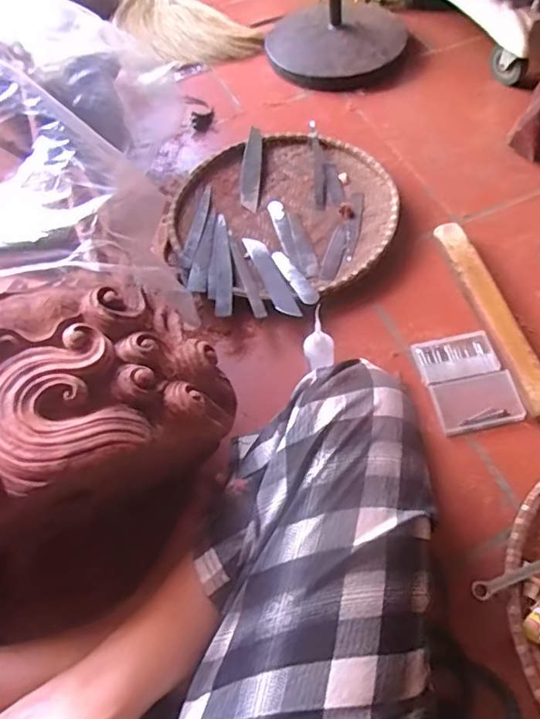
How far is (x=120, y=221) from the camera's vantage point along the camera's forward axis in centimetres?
72.2

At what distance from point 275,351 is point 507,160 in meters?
0.505

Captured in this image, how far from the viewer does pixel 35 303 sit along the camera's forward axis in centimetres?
53.2

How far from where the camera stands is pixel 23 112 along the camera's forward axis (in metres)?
0.630

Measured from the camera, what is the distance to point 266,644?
44.4 centimetres

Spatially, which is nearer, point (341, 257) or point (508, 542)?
point (508, 542)

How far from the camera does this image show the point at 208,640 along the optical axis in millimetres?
478

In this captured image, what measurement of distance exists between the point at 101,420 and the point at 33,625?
0.315 m

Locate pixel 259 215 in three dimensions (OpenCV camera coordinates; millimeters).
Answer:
(-16, -222, 874)

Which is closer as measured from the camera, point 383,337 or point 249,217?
point 383,337

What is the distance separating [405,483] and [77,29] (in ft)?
2.837

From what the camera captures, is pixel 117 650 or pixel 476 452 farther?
pixel 476 452

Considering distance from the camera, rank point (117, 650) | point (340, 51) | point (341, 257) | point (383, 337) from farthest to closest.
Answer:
point (340, 51)
point (341, 257)
point (383, 337)
point (117, 650)

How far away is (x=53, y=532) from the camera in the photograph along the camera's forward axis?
1.939 ft

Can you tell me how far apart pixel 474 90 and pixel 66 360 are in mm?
886

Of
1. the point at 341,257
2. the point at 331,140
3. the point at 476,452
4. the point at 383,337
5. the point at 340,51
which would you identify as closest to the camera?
the point at 476,452

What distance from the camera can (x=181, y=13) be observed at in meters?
1.154

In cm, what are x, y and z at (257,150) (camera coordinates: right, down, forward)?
(-2.0, -34.0, 92.1)

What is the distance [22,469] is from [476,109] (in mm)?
924

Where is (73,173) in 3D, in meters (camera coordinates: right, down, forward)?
(-0.204, -0.194, 0.598)

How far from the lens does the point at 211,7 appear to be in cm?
118.0

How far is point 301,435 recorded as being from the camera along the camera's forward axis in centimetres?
51.7

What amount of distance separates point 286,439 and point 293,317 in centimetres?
25.5
